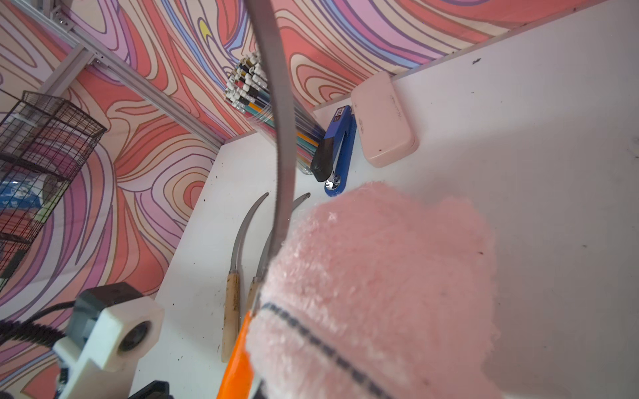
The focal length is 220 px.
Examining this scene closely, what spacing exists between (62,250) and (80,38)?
475 mm

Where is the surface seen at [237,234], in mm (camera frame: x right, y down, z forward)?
(-152, 70, 479)

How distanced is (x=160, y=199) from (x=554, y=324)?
2.696 ft

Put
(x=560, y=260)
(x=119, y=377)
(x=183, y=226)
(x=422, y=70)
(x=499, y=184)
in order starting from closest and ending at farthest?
(x=119, y=377)
(x=560, y=260)
(x=499, y=184)
(x=422, y=70)
(x=183, y=226)

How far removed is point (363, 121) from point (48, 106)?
68.0 centimetres

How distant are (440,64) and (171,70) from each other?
62.9 cm

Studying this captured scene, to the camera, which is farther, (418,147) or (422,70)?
(422,70)

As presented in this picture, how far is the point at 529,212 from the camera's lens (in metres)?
0.213

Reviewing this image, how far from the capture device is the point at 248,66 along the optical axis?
11.70 inches

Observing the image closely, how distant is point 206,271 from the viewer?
502 millimetres

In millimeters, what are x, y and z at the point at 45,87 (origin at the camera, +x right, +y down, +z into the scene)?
(-580, -230, 490)

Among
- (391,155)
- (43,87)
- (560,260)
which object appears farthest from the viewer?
(43,87)

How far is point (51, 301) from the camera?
0.503 meters

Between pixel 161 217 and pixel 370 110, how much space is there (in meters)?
0.659

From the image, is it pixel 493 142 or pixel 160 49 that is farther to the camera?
pixel 160 49

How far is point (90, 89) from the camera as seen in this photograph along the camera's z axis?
1.858ft

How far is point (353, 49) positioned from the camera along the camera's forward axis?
1.350ft

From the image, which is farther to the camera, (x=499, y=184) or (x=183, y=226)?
(x=183, y=226)

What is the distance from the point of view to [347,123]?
1.268 feet

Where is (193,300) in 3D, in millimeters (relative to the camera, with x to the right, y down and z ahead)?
(-248, 203, 482)

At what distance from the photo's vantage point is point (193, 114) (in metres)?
0.723

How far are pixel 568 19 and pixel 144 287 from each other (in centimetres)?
96.9

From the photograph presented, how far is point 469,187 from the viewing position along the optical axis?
255mm
